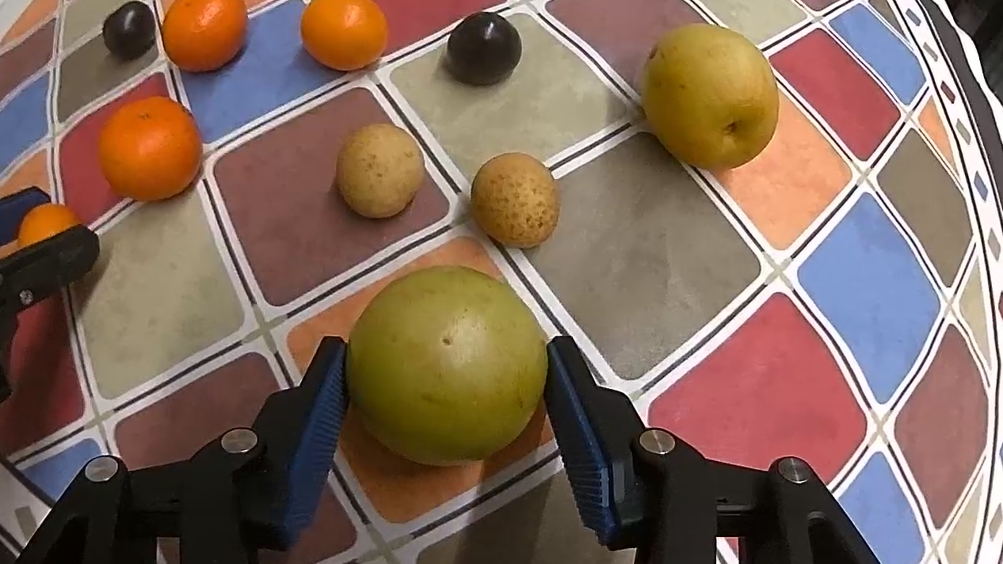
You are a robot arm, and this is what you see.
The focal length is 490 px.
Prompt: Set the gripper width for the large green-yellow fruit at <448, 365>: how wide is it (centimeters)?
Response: 4.4

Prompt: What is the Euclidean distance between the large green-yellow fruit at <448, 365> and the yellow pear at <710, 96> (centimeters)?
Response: 10.7

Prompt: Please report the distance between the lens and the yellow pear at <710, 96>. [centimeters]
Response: 12.7

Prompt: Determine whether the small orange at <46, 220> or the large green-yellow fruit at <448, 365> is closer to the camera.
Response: large green-yellow fruit

